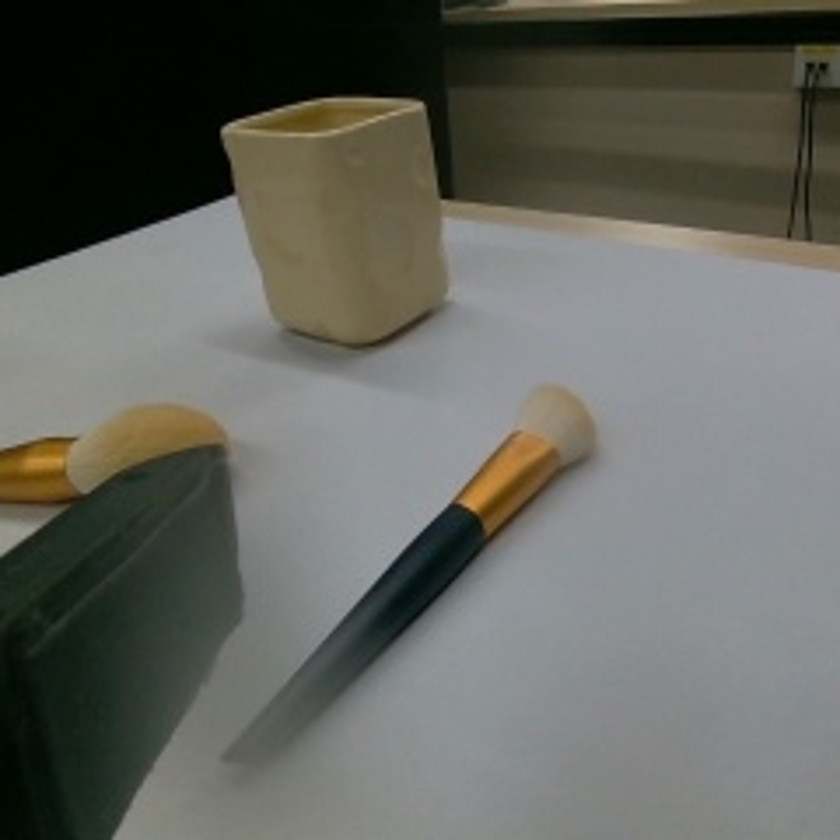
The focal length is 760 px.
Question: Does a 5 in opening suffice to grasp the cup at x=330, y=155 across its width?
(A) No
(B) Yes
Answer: (B)

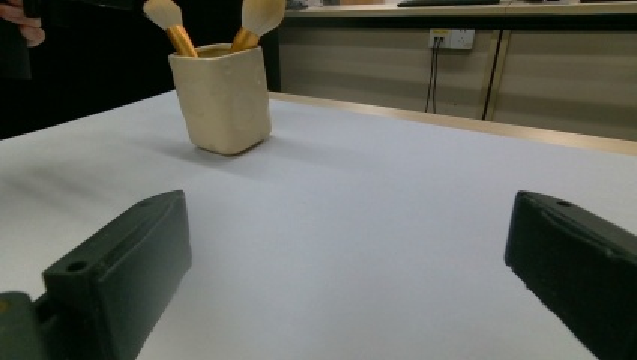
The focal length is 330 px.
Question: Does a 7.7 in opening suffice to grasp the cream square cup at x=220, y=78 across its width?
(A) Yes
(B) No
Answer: (A)

